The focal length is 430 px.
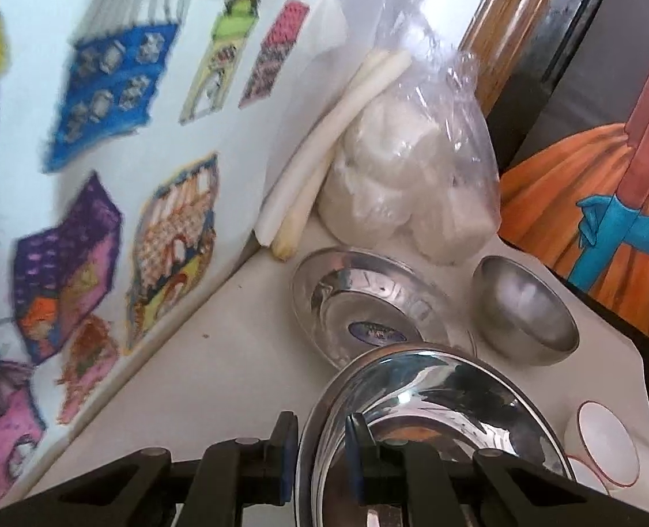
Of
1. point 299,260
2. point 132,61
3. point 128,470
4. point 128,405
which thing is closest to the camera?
point 128,470

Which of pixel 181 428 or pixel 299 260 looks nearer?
pixel 181 428

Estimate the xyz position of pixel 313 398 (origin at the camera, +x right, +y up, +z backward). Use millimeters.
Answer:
(-7, -86, -266)

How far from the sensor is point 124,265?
181 millimetres

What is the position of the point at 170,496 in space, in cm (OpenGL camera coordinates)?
(-3.4, -5.0, -8.0)

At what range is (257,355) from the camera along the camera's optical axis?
275mm

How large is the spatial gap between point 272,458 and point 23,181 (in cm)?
10.4

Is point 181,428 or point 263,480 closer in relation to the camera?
point 263,480

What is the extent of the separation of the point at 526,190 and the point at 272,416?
723mm

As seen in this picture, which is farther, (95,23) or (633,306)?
(633,306)

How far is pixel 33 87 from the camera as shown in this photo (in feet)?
0.28

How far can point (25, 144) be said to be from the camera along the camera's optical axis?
0.09 meters

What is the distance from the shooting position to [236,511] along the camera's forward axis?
0.07 meters

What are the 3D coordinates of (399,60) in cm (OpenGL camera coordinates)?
(7.0, 19.4, -37.3)

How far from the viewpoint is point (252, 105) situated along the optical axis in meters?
0.23

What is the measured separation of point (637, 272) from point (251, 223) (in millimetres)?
850

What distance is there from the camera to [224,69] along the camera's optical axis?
17.8cm

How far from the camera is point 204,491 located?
0.07 meters

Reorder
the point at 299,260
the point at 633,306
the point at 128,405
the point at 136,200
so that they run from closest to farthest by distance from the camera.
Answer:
the point at 136,200
the point at 128,405
the point at 299,260
the point at 633,306

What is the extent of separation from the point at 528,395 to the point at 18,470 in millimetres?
391

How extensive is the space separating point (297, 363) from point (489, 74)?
1.485 ft

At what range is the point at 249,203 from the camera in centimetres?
29.7

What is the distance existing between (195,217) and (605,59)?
2.528ft
